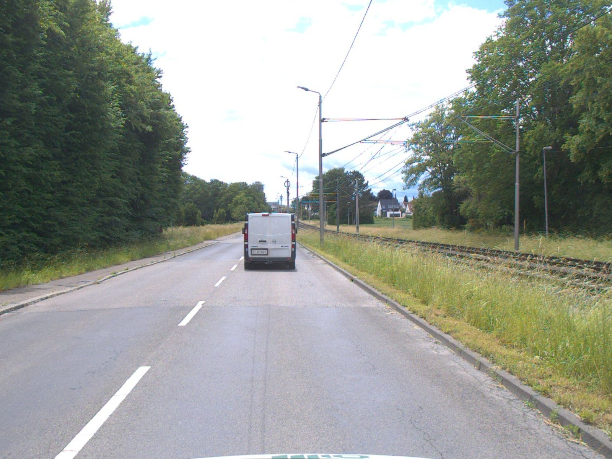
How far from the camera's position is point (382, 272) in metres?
16.3

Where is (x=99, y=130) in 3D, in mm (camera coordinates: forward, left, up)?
(28197, 9536, 4353)

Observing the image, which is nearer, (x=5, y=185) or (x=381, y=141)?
(x=5, y=185)

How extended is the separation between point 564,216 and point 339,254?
86.1 feet

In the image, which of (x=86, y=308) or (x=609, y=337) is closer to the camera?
(x=609, y=337)

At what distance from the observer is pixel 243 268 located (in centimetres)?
2131

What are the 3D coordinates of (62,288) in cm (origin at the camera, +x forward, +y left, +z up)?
(1560, 621, -143)

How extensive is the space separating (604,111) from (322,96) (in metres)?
15.5

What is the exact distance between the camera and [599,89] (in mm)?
34552

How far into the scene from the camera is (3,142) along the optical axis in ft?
65.2

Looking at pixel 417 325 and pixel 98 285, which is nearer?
pixel 417 325

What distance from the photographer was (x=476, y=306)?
913cm

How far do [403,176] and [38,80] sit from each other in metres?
61.7

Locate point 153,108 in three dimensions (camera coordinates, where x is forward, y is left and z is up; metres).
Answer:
(38.38, 9.57, 7.21)

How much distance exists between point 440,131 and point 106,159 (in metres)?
55.8

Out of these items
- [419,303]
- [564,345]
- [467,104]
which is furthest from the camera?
[467,104]

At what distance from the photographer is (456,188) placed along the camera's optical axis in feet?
229

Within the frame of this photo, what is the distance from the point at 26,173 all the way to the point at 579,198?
37034 mm

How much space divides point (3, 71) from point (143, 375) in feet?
56.4

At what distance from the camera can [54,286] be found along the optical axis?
53.4ft

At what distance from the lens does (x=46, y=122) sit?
22731 mm

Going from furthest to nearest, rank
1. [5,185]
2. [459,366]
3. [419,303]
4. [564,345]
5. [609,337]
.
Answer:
[5,185] > [419,303] > [459,366] > [564,345] > [609,337]

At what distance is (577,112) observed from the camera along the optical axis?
39416 mm
